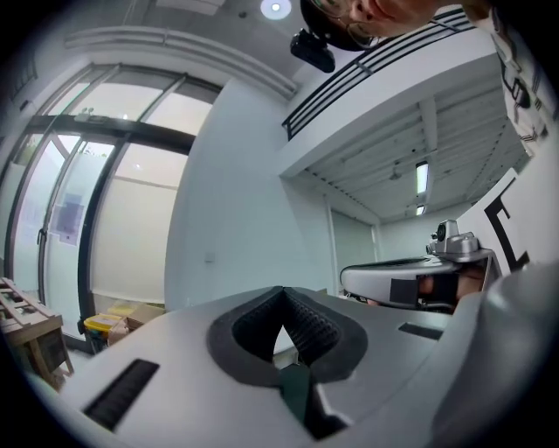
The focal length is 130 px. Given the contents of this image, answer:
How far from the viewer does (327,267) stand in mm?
2009

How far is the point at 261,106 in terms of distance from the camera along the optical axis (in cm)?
193.6

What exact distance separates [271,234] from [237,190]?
61.0 cm

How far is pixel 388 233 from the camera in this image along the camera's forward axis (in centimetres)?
438.2

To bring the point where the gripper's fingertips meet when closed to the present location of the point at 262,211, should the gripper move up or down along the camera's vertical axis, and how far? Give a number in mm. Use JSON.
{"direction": "up", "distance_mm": 189}

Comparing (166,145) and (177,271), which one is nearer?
(177,271)

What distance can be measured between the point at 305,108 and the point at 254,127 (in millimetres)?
912

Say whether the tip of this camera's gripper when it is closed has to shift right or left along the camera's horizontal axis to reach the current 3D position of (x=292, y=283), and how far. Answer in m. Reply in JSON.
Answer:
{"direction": "right", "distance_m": 0.134}

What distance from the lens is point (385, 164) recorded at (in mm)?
1696

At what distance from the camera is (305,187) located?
2082mm

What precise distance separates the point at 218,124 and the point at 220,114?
0.763 ft

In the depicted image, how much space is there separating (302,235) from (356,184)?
65.23 inches

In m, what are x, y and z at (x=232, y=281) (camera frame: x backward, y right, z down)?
(-1.110, -0.436, 0.532)

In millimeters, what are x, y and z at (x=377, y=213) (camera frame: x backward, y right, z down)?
(-4000, 3410, -326)

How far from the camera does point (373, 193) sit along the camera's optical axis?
2689mm

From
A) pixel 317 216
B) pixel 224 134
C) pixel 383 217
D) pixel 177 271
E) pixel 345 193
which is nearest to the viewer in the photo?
pixel 177 271

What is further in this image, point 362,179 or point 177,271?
point 362,179

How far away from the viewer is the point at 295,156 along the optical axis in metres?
1.546

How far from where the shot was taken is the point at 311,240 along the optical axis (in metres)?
1.891

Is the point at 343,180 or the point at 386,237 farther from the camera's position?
the point at 386,237

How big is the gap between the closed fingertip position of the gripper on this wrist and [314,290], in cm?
189.0

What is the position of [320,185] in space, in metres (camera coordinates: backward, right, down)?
(-2.189, 0.690, -0.649)

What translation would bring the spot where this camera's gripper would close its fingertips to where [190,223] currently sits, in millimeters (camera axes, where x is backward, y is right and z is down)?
(-892, -774, -51)

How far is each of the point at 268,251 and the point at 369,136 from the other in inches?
73.79

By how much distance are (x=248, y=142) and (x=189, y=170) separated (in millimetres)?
885

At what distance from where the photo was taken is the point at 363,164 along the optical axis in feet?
5.940

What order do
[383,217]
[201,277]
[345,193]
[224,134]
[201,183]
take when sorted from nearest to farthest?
[201,277], [201,183], [224,134], [345,193], [383,217]
